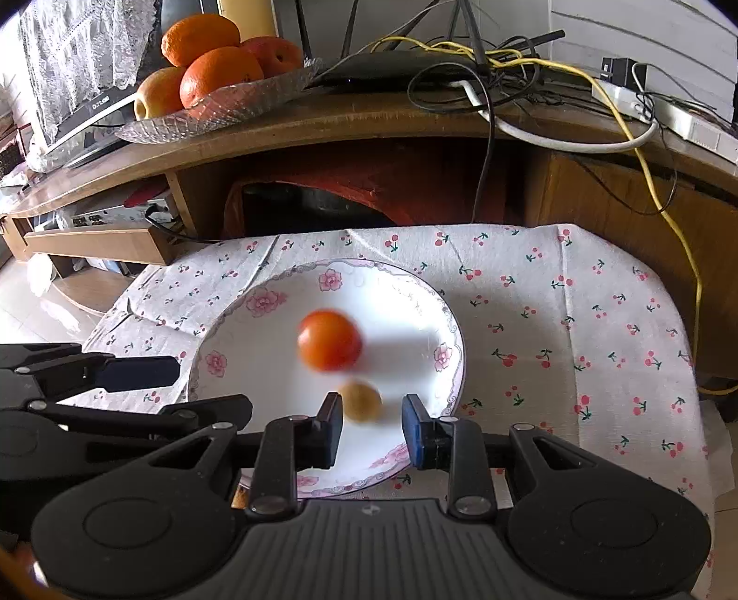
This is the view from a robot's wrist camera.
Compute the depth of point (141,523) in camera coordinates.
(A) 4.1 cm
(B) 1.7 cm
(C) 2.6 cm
A
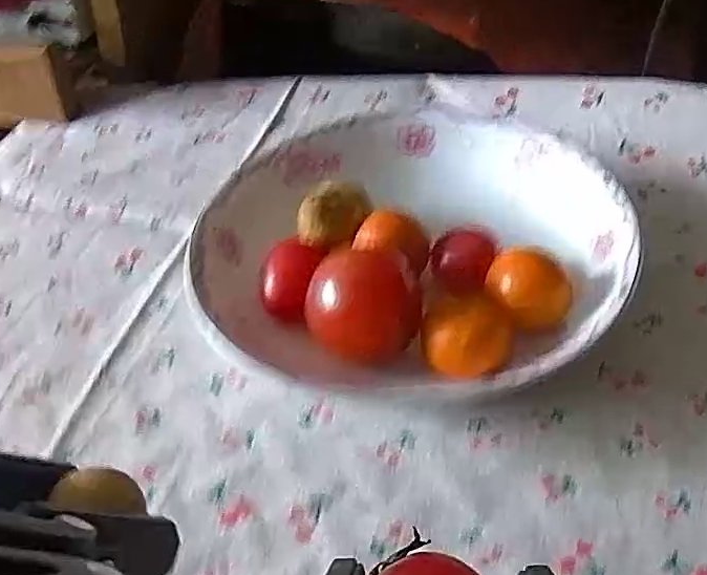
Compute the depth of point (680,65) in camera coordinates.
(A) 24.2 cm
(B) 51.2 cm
B
